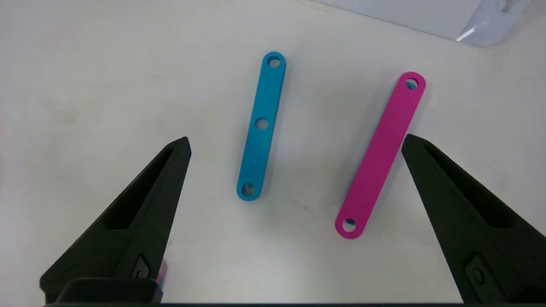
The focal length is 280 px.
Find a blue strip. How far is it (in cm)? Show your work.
Position in the image: (271, 73)
Opposite edges: (246, 200), (276, 52)
Apparent size = sqrt((276 - 246)^2 + (200 - 52)^2) = 151 px
True size ≈ 11.6 cm
Distance from the camera = focal length * true size / apparent size = 280 * 11.6 / 151 = 21.5 cm
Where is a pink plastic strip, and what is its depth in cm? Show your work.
Position in the image: (363, 194)
Opposite edges: (344, 237), (416, 73)
Apparent size = sqrt((416 - 344)^2 + (237 - 73)^2) = 179 px
True size ≈ 13.0 cm
Distance from the camera = focal length * true size / apparent size = 280 * 13.0 / 179 = 20.3 cm
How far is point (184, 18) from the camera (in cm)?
23.6
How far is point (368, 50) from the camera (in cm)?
22.2
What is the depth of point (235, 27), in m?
0.23
